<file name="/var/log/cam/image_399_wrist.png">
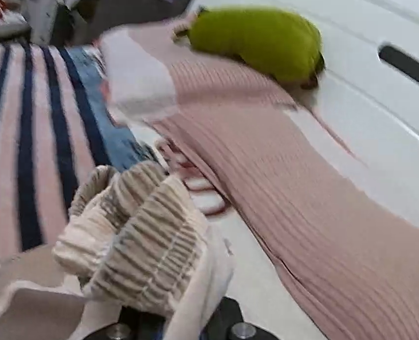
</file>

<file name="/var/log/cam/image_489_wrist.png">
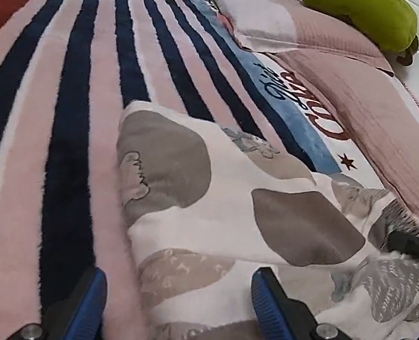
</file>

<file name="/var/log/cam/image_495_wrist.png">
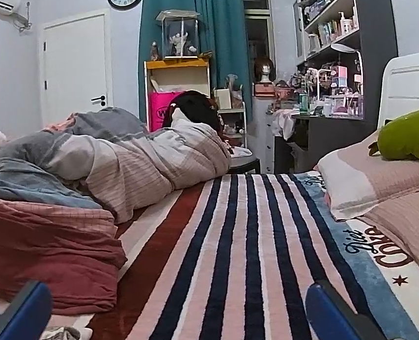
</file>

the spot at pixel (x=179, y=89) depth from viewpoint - 293.8 cm
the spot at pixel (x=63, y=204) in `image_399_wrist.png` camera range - 36.3 cm
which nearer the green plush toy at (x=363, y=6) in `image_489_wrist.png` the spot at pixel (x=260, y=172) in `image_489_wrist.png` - the spot at pixel (x=260, y=172) in `image_489_wrist.png`
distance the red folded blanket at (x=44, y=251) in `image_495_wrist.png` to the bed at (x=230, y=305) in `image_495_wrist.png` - 34.9 cm
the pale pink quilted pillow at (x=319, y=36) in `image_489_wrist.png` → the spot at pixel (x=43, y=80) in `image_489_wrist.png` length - 63.5 cm
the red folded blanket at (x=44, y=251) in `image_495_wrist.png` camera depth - 47.6 cm
